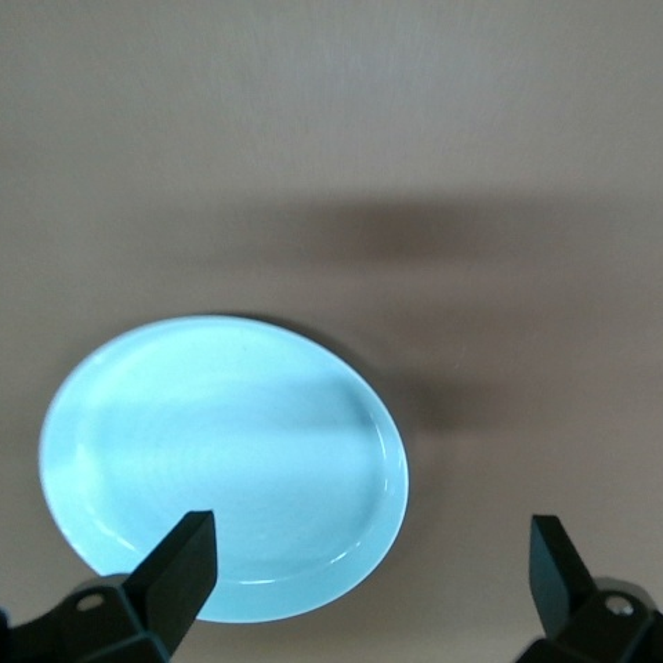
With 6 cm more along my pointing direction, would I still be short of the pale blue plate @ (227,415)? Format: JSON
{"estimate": true}
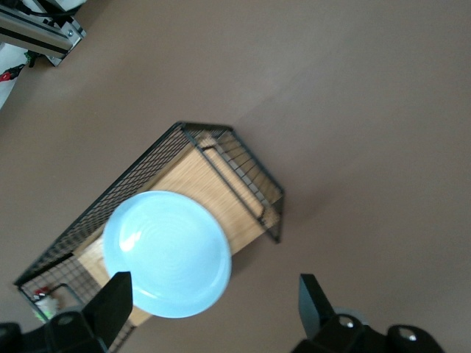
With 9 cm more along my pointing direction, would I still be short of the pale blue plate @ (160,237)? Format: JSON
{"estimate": true}
